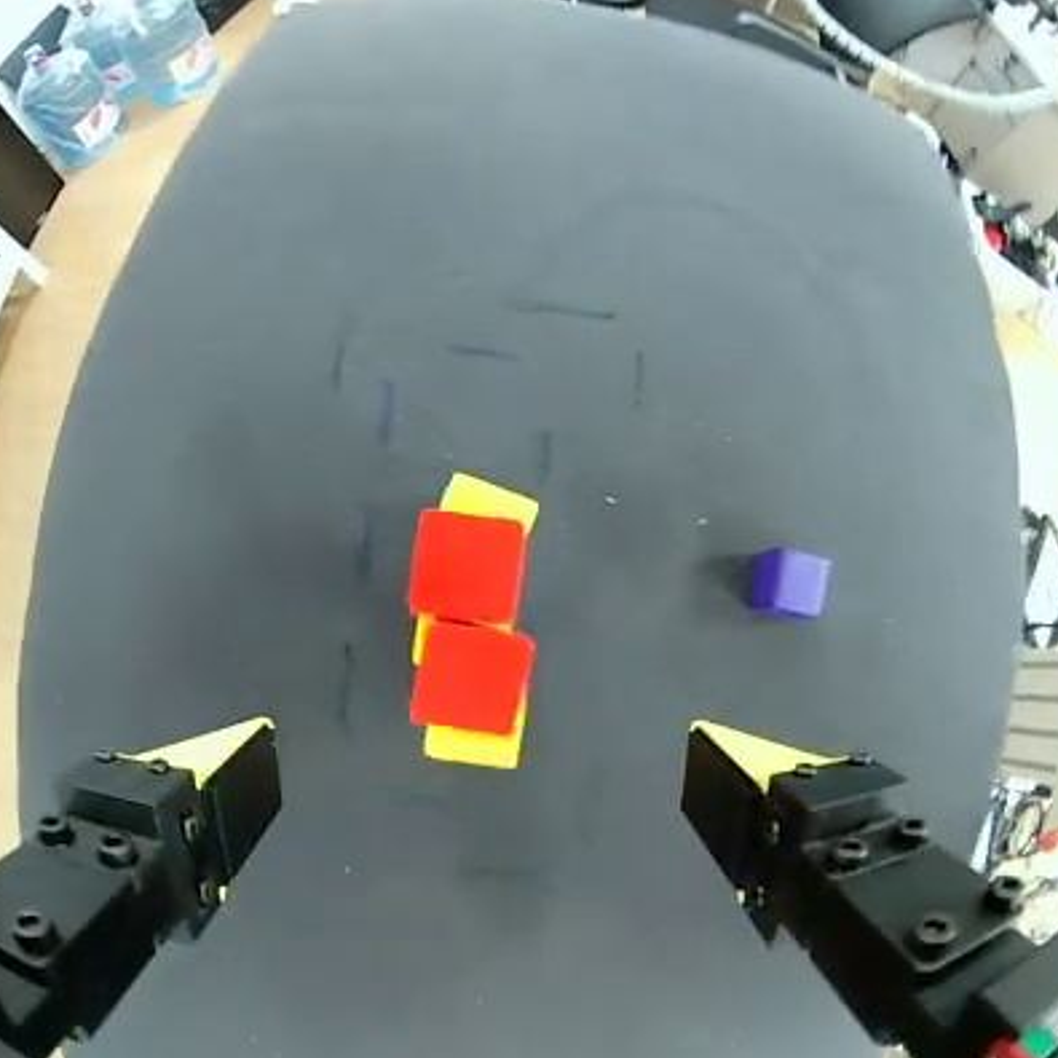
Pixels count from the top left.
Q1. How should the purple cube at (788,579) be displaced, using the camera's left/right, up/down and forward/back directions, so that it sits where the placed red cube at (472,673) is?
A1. left by 6.0 inches; down by 0.6 inches; back by 3.5 inches

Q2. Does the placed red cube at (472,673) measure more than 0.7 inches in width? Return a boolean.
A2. true

